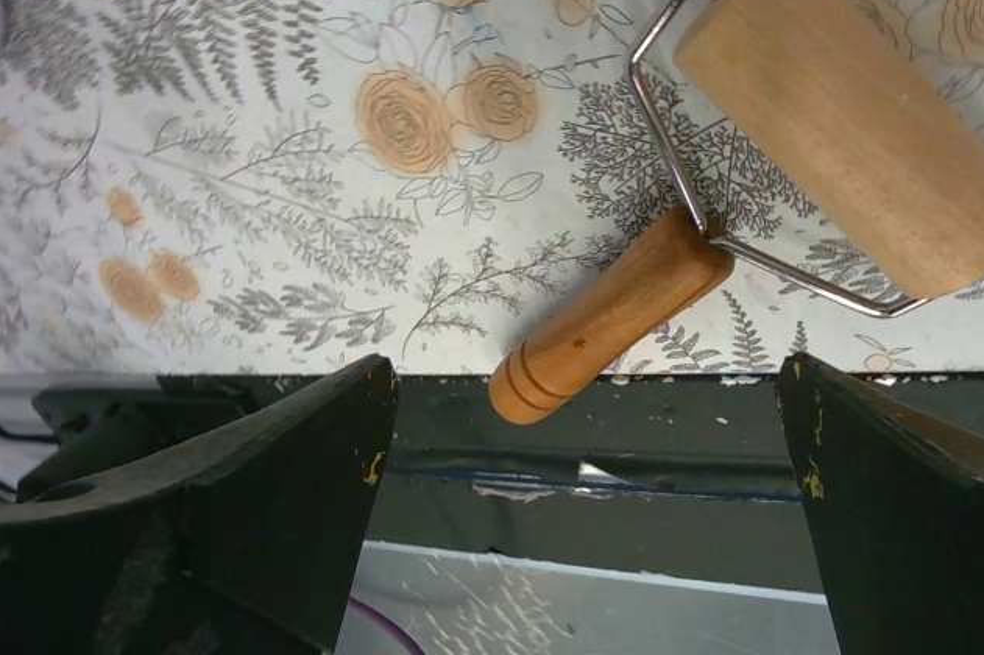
If a gradient fades the image to black at its top edge, which of the roller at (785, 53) or the darker brown wooden handle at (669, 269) would be dimmed more?
A: the darker brown wooden handle B: the roller
B
Suppose you tipped the photo onto its side so its top edge faced right. Which of the roller or the darker brown wooden handle would sit nearer the right edge?
A: the roller B: the darker brown wooden handle
A
If the image were rotated by two quarter turns, would the roller sit on the right or left?
A: right B: left
B
Splitting the image down the middle, would the right piece hold less or more of the roller than the left piece?
A: less B: more
B
